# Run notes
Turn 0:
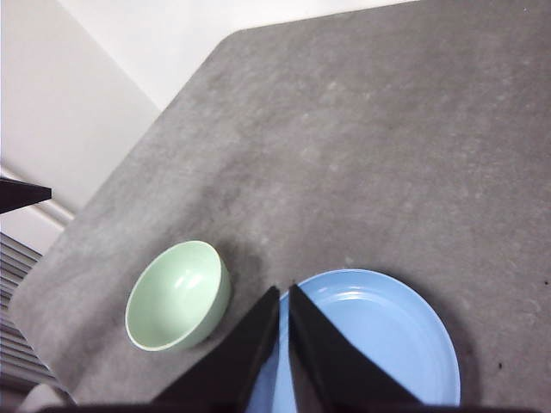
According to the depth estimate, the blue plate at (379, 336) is 0.365m from the camera.
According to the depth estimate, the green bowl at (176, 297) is 0.509m from the camera.
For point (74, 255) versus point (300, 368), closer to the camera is point (300, 368).
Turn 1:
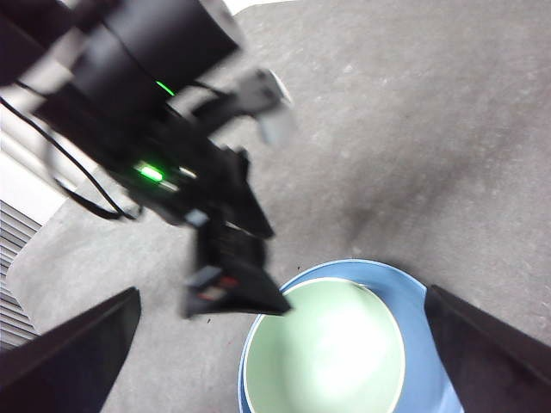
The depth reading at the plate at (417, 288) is 0.343m.
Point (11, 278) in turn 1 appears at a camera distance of 0.701m.
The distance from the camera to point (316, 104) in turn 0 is 0.636m.
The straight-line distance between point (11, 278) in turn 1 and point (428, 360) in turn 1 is 0.716m.
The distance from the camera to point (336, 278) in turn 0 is 0.404m.
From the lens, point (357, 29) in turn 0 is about 0.708m away.
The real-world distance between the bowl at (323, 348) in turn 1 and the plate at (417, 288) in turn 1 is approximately 0.104m.
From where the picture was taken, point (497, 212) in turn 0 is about 0.385m away.
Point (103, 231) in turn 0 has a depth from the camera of 0.723m.
